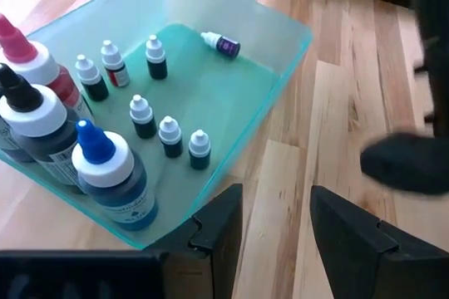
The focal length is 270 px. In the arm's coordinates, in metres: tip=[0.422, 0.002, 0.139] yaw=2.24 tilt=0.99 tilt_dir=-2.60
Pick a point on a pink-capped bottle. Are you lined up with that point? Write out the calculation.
Pink-capped bottle: pixel (27, 51)
Going straight down, the gripper lands at: (240, 270)
Gap right in the picture ≈ -0.146 m
Gap up in the picture ≈ 0.094 m
Picture right, in the arm's axes = (cos(yaw), sin(yaw)) = (cos(2.24), sin(2.24)) = (-0.620, 0.784)
Picture up, in the arm's axes = (-sin(yaw), cos(yaw)) = (-0.784, -0.620)
Move = gap right × picture right + gap up × picture up = -0.146 × (-0.620, 0.784) + 0.094 × (-0.784, -0.620) = (0.017, -0.173) m
Target = tip + move = (0.422, 0.002) + (0.017, -0.173) = (0.439, -0.171) m
Length of the move = √(0.017² + (-0.173)²) = 0.174 m
Lined up (within 0.02 m)? 0.174 ≥ 0.02, so no
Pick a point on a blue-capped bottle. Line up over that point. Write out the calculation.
Blue-capped bottle: pixel (110, 174)
Going straight down, the gripper lands at: (240, 270)
Gap right in the picture ≈ -0.081 m
Gap up in the picture ≈ 0.023 m
Picture right, in the arm's axes = (cos(yaw), sin(yaw)) = (cos(2.24), sin(2.24)) = (-0.620, 0.784)
Picture up, in the arm's axes = (-sin(yaw), cos(yaw)) = (-0.784, -0.620)
Move = gap right × picture right + gap up × picture up = -0.081 × (-0.620, 0.784) + 0.023 × (-0.784, -0.620) = (0.032, -0.078) m
Target = tip + move = (0.422, 0.002) + (0.032, -0.078) = (0.454, -0.076) m
Length of the move = √(0.032² + (-0.078)²) = 0.084 m
Lined up before moving (within 0.02 m)? 0.084 ≥ 0.02, so no
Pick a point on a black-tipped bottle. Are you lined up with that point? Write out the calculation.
Black-tipped bottle: pixel (27, 112)
Going straight down, the gripper lands at: (240, 270)
Gap right in the picture ≈ -0.131 m
Gap up in the picture ≈ 0.053 m
Picture right, in the arm's axes = (cos(yaw), sin(yaw)) = (cos(2.24), sin(2.24)) = (-0.620, 0.784)
Picture up, in the arm's axes = (-sin(yaw), cos(yaw)) = (-0.784, -0.620)
Move = gap right × picture right + gap up × picture up = -0.131 × (-0.620, 0.784) + 0.053 × (-0.784, -0.620) = (0.040, -0.136) m
Target = tip + move = (0.422, 0.002) + (0.040, -0.136) = (0.462, -0.134) m
Length of the move = √(0.040² + (-0.136)²) = 0.142 m
Lined up (within 0.02 m)? 0.142 ≥ 0.02, so no
